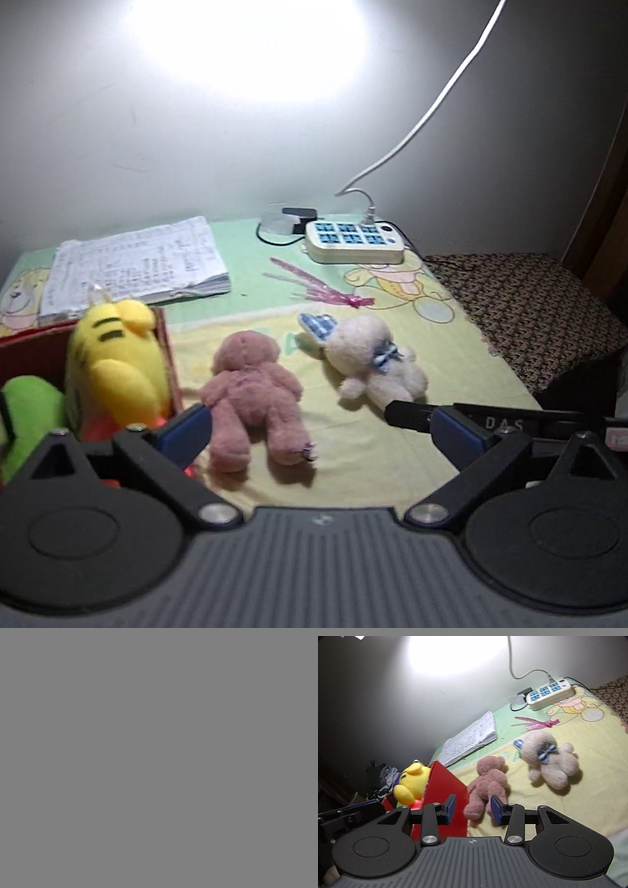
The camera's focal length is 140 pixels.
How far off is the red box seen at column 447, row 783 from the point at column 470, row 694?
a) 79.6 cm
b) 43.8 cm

b) 43.8 cm

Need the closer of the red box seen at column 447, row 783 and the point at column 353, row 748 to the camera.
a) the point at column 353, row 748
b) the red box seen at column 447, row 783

b) the red box seen at column 447, row 783

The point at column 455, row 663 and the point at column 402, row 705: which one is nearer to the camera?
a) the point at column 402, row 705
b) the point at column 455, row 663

b) the point at column 455, row 663

